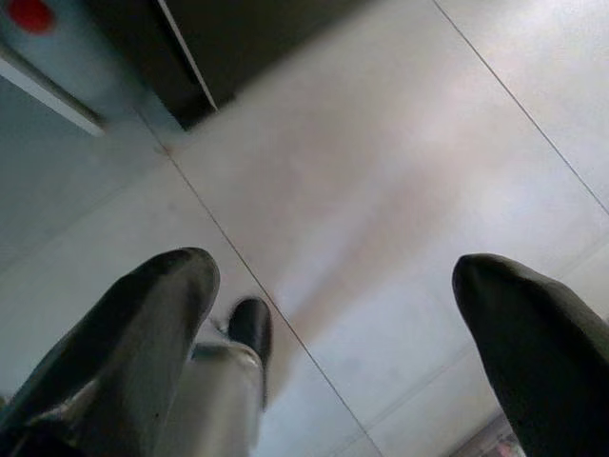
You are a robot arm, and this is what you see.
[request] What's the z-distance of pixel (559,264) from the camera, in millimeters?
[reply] 636 mm
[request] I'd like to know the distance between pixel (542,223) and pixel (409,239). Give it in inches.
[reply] 9.0 in
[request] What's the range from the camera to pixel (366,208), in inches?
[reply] 25.0 in
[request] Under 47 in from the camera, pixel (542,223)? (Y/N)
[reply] Y
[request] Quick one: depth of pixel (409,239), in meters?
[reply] 0.631 m
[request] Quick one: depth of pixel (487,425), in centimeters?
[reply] 60.2 cm
